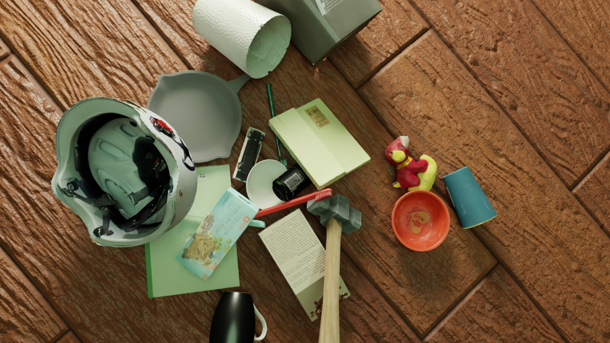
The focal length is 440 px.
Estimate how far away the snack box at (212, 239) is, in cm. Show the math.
Opposite edges: (246, 197), (190, 271)
Real span parallel to the image plane: about 17.8 cm
Span in the image = sqrt((246 - 190)^2 + (271 - 197)^2) = 93 px
Distance from the camera = focal length * real span / span in the image = 440 * 17.8 / 93 = 84.2 cm
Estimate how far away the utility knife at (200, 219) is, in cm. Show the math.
Opposite edges: (186, 217), (265, 224)
Real span parallel to the image plane: about 16.0 cm
Span in the image = sqrt((265 - 186)^2 + (224 - 217)^2) = 79 px
Distance from the camera = focal length * real span / span in the image = 440 * 16.0 / 79 = 89.1 cm
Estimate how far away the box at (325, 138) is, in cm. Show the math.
Opposite edges: (292, 108), (344, 175)
Real span parallel to the image plane: about 17.5 cm
Span in the image = sqrt((344 - 292)^2 + (175 - 108)^2) = 85 px
Distance from the camera = focal length * real span / span in the image = 440 * 17.5 / 85 = 90.6 cm
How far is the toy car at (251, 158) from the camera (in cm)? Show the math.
Opposite edges: (257, 129), (240, 181)
Real span parallel to the image plane: about 11.5 cm
Span in the image = sqrt((257 - 240)^2 + (181 - 129)^2) = 55 px
Distance from the camera = focal length * real span / span in the image = 440 * 11.5 / 55 = 92.0 cm
